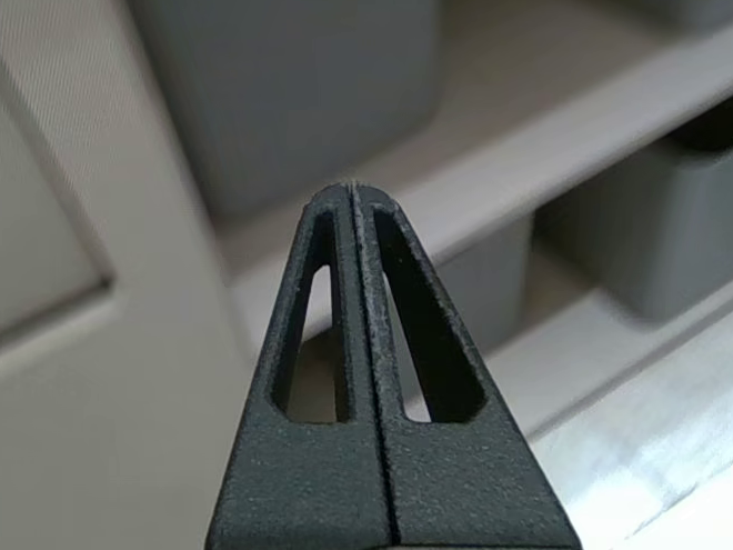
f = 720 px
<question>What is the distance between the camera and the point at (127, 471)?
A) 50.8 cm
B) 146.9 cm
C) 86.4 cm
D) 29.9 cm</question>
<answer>A</answer>
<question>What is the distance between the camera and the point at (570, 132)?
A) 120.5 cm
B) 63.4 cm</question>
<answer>B</answer>
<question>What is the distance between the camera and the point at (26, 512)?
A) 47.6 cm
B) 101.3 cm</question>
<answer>A</answer>
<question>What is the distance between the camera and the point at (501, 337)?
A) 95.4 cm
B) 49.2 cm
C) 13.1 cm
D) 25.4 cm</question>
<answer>A</answer>
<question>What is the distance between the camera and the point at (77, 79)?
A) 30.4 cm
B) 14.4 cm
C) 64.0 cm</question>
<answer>A</answer>
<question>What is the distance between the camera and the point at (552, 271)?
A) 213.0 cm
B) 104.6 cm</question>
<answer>B</answer>
